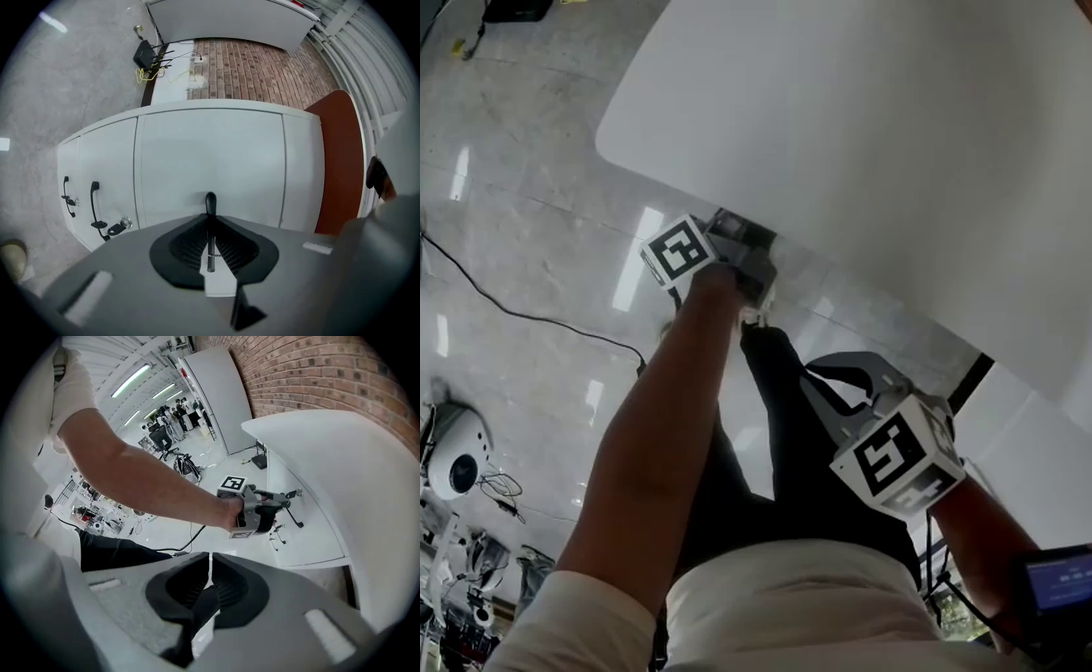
> What's the distance from my viewpoint to the spot at (285, 96)?
about 62 cm
> Estimate, in the real 3D scene, the distance from the spot at (285, 96) to the spot at (130, 102).
about 121 cm
> Ranking the spot at (130, 102) and the spot at (239, 90) by distance from the camera, which comes out farther?
the spot at (239, 90)
> how far apart the spot at (210, 237) and the spot at (202, 92)
about 85 cm
